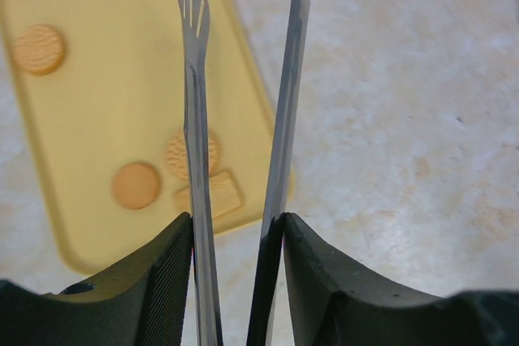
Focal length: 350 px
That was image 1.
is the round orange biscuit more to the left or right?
left
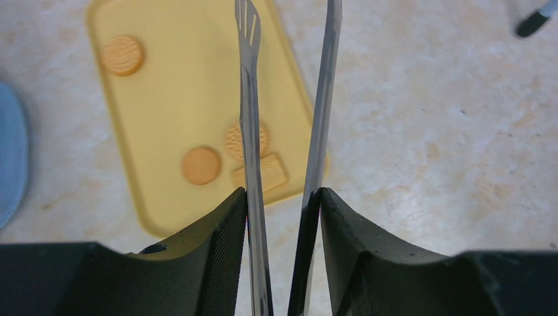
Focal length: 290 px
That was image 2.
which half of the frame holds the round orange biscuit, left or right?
left
